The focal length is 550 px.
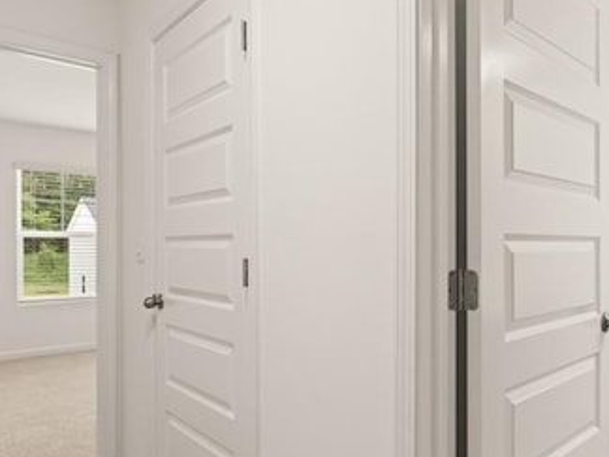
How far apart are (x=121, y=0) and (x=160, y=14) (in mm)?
605

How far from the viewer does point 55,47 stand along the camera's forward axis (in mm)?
2768

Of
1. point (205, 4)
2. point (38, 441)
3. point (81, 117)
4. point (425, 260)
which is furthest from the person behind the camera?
point (81, 117)

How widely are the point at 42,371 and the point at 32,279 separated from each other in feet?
4.30

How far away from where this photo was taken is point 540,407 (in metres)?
1.39

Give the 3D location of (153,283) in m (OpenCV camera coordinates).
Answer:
(-0.64, 0.24, 2.45)

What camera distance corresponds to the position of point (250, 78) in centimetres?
180

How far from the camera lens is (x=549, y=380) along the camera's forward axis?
1439 millimetres

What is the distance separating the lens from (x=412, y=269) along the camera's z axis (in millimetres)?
1221

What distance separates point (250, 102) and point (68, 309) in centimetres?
537

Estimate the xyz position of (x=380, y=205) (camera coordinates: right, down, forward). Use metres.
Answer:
(0.19, -0.05, 1.31)

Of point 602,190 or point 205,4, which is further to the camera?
point 205,4

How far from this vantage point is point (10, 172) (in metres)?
6.10

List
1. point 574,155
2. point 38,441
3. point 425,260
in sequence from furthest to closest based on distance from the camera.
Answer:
point 38,441, point 574,155, point 425,260

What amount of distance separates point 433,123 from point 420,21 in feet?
0.74

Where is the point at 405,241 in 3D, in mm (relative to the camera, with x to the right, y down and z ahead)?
(232, 31, 1235)

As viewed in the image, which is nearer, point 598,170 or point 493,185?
point 493,185

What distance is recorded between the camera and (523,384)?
4.42ft

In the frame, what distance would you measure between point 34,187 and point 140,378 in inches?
175

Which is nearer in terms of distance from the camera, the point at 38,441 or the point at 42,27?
the point at 42,27

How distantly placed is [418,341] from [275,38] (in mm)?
1016

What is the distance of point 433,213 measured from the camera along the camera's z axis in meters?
1.24

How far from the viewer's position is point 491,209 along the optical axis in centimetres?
124
